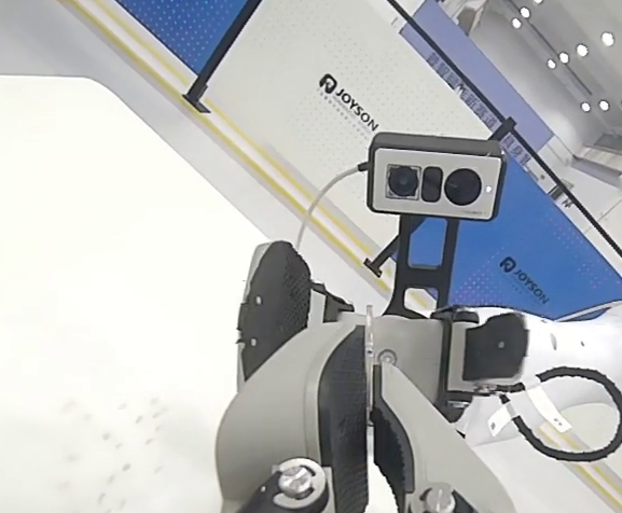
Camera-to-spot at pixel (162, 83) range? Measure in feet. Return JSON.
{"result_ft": 9.9}

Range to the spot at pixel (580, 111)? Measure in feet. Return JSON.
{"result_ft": 20.6}

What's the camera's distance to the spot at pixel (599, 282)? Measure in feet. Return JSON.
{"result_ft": 8.4}

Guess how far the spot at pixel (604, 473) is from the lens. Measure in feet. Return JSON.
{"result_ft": 9.9}

